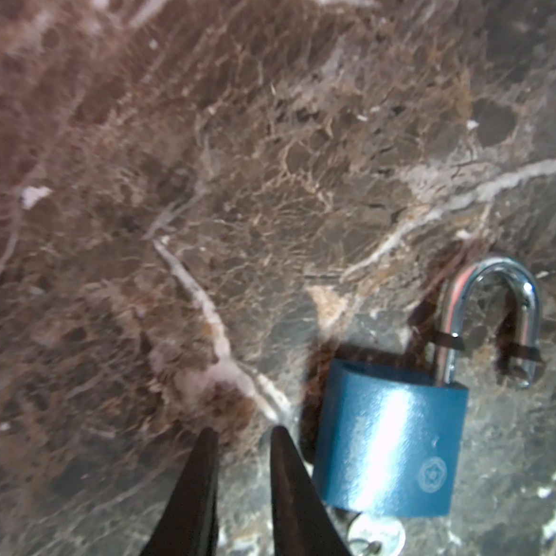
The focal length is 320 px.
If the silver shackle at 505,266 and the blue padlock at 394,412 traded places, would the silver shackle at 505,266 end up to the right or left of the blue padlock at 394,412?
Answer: Left
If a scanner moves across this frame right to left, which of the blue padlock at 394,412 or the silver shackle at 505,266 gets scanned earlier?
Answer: The silver shackle
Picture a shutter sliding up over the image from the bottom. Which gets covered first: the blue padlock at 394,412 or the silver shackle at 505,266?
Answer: The blue padlock
